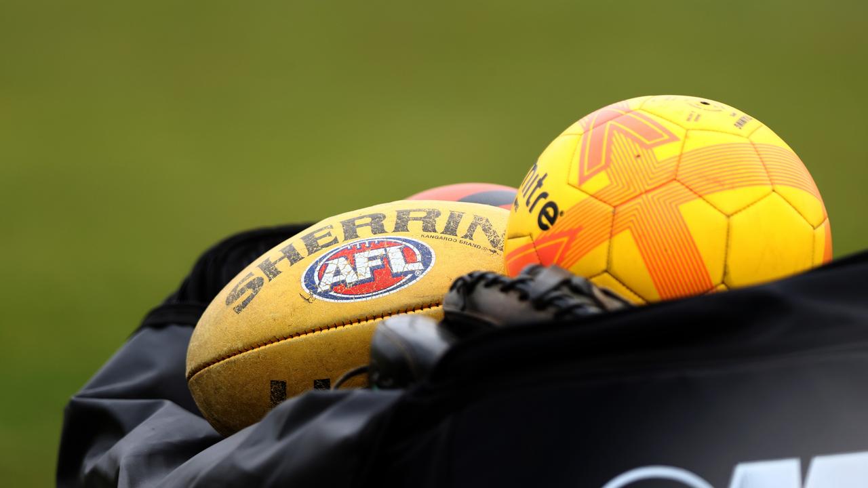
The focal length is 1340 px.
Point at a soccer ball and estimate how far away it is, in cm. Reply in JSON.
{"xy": [668, 202], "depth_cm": 87.4}
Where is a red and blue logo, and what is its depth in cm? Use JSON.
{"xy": [367, 269], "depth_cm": 100.2}
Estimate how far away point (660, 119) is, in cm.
91.6
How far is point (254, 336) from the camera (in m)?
1.01
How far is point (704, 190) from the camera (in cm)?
87.7
